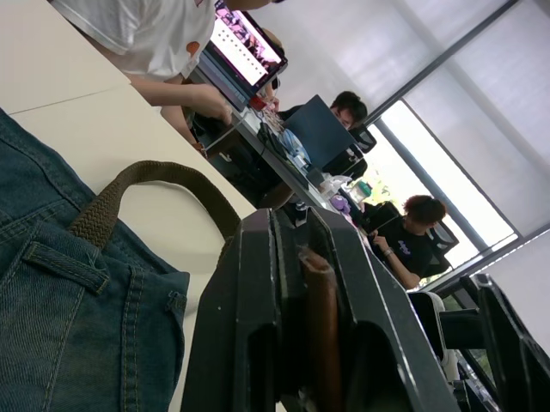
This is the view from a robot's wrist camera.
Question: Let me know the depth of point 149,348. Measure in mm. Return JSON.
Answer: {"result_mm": 207}

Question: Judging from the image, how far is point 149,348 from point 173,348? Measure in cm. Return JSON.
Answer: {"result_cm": 1.7}

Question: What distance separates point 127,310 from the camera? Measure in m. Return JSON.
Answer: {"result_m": 0.210}

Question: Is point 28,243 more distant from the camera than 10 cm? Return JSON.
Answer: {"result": true}

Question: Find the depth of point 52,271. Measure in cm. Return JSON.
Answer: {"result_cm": 19.1}

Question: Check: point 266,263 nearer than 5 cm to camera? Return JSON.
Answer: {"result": false}

